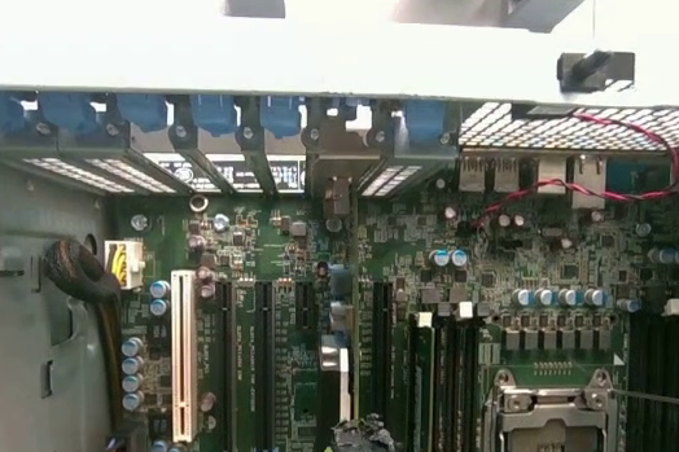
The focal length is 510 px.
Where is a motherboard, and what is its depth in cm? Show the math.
Location: (283, 317)
Endpoints: (123, 335), (628, 344)
Apparent span = √((628 - 123)² + (344 - 335)²) = 505 px
Real span ≈ 27.3 cm
Depth = focal length × real span / apparent span = 510 × 27.3 / 505 = 27.6 cm
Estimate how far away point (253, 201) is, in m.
0.265
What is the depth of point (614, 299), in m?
0.279
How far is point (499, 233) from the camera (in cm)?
27.3
